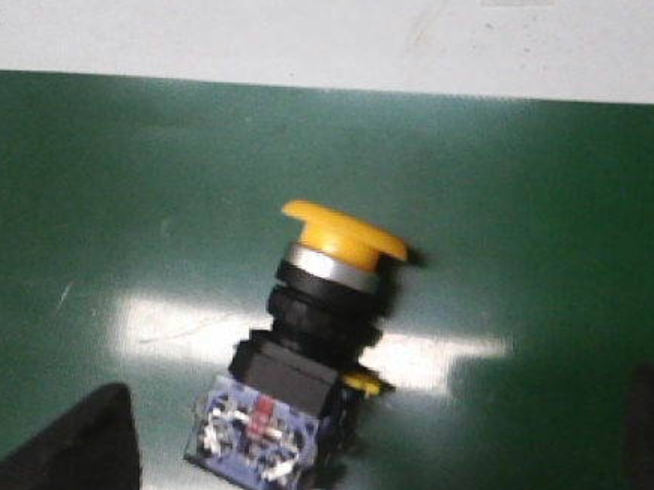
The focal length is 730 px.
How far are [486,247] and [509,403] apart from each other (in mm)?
46

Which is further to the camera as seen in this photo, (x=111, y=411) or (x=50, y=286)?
(x=50, y=286)

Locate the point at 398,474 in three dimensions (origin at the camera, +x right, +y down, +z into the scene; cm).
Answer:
(2.1, 6.6, 21.3)

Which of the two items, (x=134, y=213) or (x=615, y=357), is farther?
(x=134, y=213)

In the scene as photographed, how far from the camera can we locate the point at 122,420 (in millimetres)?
110

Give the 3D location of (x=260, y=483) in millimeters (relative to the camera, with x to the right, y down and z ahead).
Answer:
(-17, 63, 197)

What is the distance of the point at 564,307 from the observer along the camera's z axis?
20.9cm

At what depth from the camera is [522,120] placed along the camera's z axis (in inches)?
8.73

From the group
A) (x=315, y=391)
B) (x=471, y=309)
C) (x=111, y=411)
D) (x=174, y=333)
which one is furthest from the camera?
(x=174, y=333)

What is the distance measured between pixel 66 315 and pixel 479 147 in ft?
0.468

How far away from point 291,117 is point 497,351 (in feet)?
0.325

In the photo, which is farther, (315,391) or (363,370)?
(363,370)

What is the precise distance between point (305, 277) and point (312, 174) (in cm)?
4.4

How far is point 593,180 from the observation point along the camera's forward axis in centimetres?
21.3

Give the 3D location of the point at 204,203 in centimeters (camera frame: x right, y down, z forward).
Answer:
(-3.9, -1.4, 24.2)

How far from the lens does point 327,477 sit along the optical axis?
21.8 cm

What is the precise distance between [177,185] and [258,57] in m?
0.101

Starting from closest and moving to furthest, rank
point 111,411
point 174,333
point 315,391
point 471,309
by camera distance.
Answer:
point 111,411
point 315,391
point 471,309
point 174,333

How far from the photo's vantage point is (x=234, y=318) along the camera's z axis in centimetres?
23.3

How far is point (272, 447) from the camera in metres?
0.197

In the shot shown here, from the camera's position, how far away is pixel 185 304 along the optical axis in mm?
238

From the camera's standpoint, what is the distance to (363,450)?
0.711 ft

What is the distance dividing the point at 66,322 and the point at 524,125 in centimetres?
15.9
